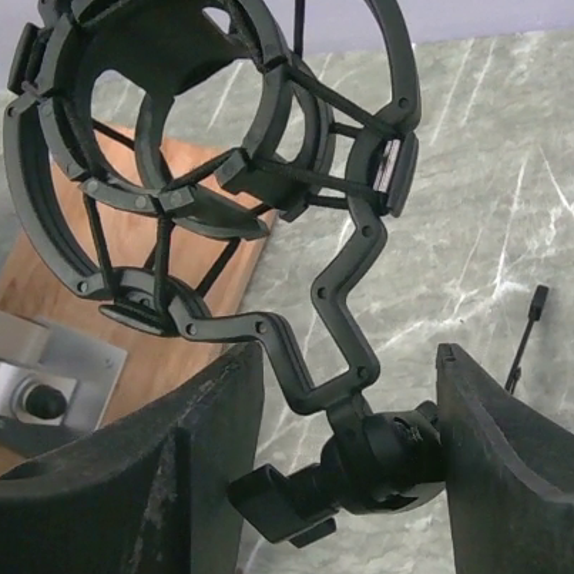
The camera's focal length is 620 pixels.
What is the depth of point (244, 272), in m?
0.456
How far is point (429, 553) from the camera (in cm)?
37.9
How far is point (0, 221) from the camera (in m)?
0.553
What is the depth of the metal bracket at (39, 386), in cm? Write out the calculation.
Real size ≈ 9.9 cm
Opposite edges: (14, 450), (65, 326)
Size in the image = √((65 − 14)² + (450 − 326)²) = 134 px
Distance = focal length × real size ÷ size in the image = 620 × 9.9 ÷ 134 = 45.8 cm
